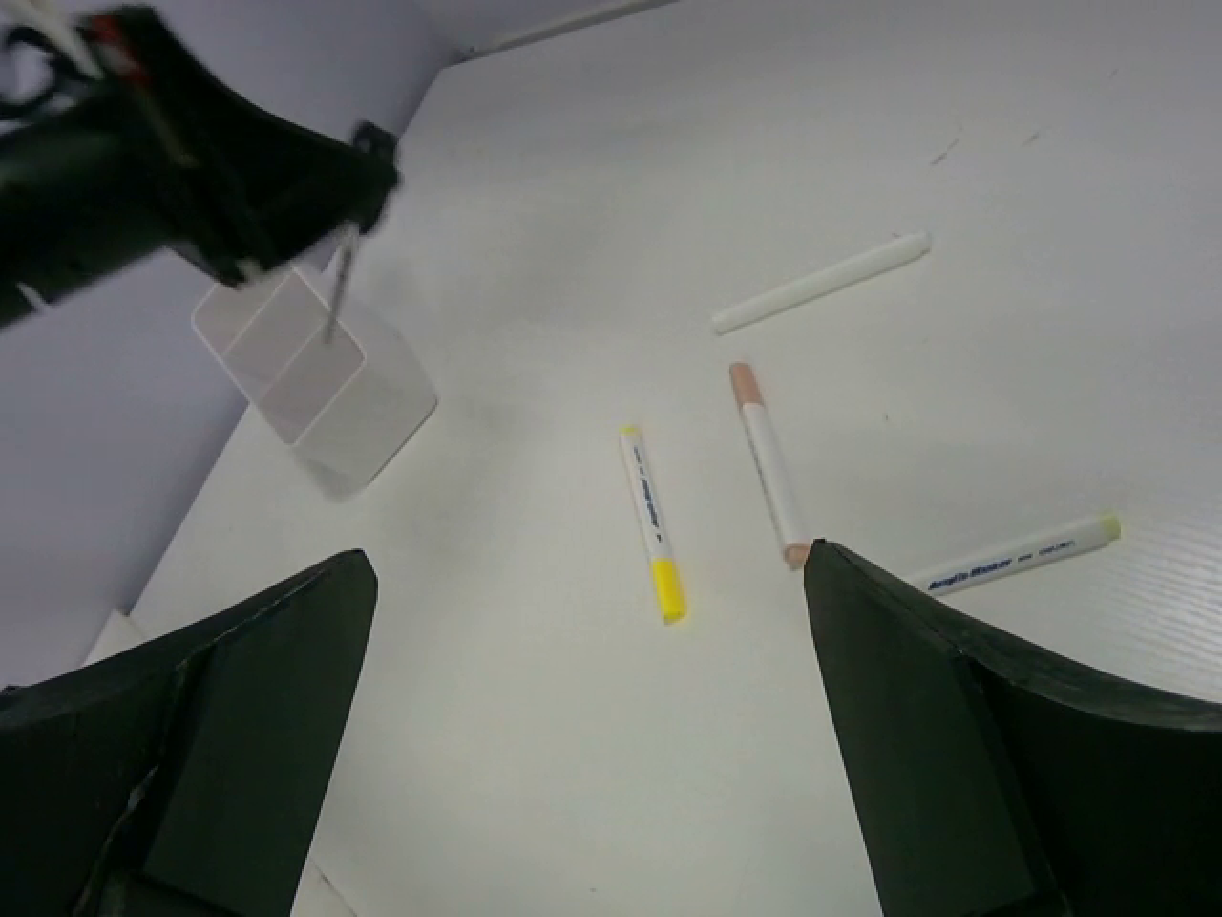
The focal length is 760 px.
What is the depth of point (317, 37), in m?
0.78
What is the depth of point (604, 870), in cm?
33.9
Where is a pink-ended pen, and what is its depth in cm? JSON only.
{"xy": [768, 465], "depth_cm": 37.1}
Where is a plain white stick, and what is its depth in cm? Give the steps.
Pixel: (821, 285)
Opposite edges: (713, 326), (931, 239)
Size in the image = √((931 - 713)² + (326 - 239)²) = 235 px
Actual size ≈ 12.2 cm
Depth = focal length × actual size / size in the image = 760 × 12.2 / 235 = 39.5 cm
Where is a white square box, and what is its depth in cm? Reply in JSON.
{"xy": [316, 373], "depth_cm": 56.2}
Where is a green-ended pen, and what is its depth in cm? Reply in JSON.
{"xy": [1022, 554], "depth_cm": 29.1}
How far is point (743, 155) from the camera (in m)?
0.49
